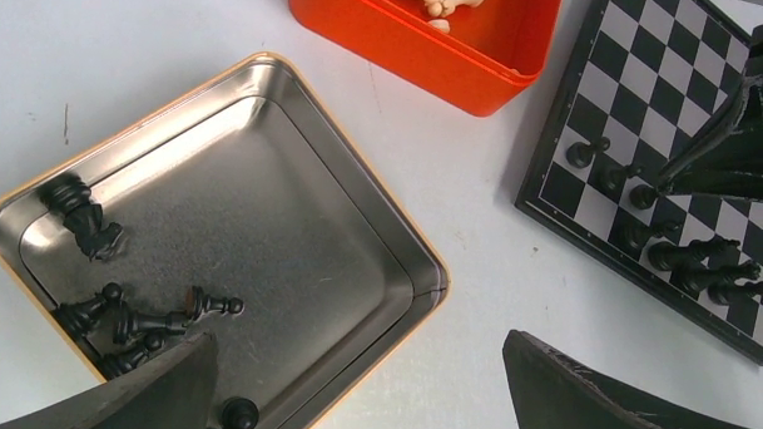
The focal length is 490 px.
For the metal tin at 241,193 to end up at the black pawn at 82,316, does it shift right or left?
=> Left.
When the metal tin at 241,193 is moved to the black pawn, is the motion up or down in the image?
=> Down.
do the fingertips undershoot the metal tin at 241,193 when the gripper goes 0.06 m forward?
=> Yes.
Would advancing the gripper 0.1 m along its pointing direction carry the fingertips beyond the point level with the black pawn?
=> Yes.
